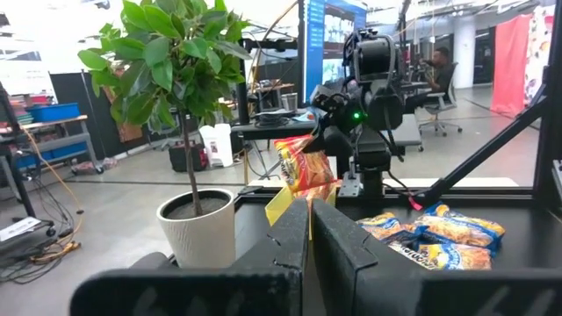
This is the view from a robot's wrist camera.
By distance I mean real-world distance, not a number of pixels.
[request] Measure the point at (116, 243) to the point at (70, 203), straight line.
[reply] It's about 5.1 ft.
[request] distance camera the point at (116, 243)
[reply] Approximately 8.1 ft.
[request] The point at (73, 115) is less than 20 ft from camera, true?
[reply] Yes.
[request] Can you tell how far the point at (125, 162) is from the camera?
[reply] About 17.2 ft.
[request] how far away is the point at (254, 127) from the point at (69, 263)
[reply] They're about 6.8 ft apart.
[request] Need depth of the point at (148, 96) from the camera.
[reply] Depth: 1.2 ft.
